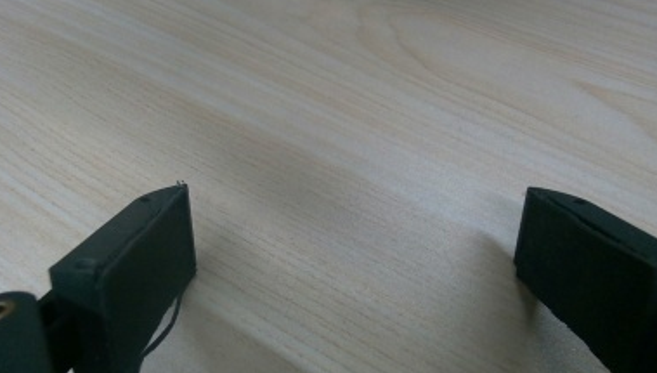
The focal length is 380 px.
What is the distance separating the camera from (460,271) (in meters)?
0.103

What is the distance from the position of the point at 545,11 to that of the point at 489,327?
0.125 metres

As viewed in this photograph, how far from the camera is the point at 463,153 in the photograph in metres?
0.119

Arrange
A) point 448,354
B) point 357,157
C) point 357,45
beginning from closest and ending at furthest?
point 448,354, point 357,157, point 357,45

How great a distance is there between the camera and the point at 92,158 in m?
0.117

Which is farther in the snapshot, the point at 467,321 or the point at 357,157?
the point at 357,157

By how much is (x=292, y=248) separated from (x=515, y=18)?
0.125m

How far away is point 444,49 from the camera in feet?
0.454

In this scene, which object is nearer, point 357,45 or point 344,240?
point 344,240

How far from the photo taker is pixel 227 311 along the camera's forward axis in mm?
97

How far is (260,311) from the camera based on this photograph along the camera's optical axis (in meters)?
0.097

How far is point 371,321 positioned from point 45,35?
0.519 feet

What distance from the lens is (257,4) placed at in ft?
0.489

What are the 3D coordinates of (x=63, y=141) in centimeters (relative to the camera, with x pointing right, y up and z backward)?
(-8.6, 1.5, -12.0)

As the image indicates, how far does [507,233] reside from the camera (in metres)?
0.108

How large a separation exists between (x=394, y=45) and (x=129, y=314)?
121 mm

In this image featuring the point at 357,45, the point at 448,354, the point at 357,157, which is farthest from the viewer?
the point at 357,45

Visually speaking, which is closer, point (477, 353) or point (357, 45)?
point (477, 353)

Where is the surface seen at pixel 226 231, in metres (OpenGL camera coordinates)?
(-0.029, -0.013, -0.107)

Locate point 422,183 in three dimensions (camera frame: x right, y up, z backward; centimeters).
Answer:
(2.8, 0.1, -11.4)

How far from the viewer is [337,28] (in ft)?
0.470

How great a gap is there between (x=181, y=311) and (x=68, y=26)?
123 mm

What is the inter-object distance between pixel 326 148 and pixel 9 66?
12.1 cm
